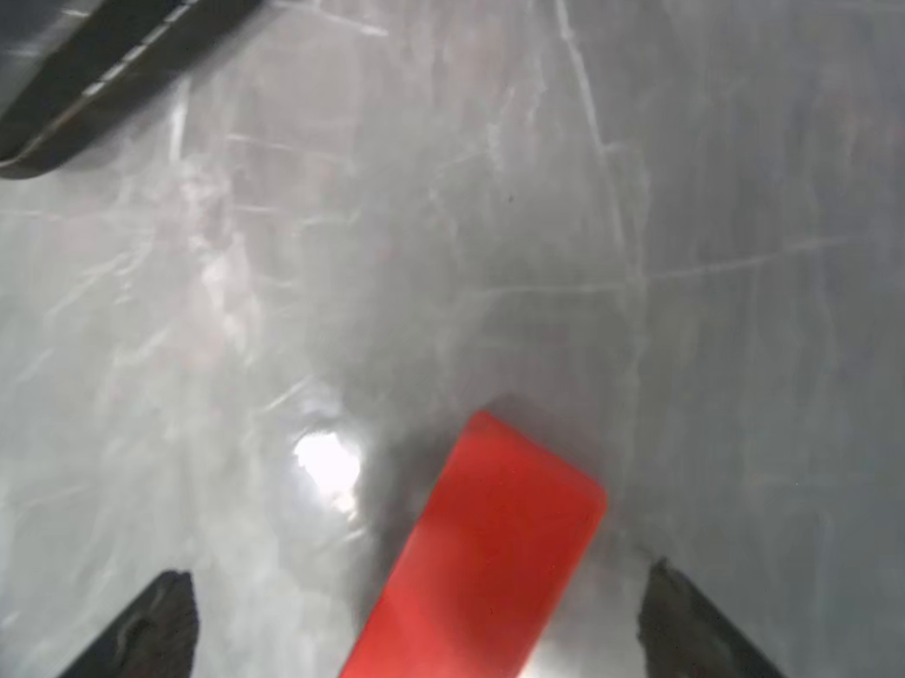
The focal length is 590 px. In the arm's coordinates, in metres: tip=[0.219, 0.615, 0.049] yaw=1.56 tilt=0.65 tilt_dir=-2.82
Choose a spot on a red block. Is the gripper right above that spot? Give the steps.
Red block: at (499, 538)
Going straight down, the gripper lands at: (417, 573)
Offset right in the picture ≈ 0.016 m
Offset up in the picture ≈ 0.007 m
Picture right, in the arm's axes = (cos(yaw), sin(yaw)) = (cos(1.56), sin(1.56)) = (0.011, 1.000)
Picture up, in the arm's axes = (-sin(yaw), cos(yaw)) = (-1.000, 0.011)
Move = offset right × picture right + offset up × picture up = 0.016 × (0.011, 1.000) + 0.007 × (-1.000, 0.011) = (-0.007, 0.016) m
Goal = tip + move = (0.219, 0.615) + (-0.007, 0.016) = (0.212, 0.631) m
Distance to move = √((-0.007)² + 0.016²) = 0.017 m
Lined up (within 0.02 m)? 0.017 < 0.02, so yes
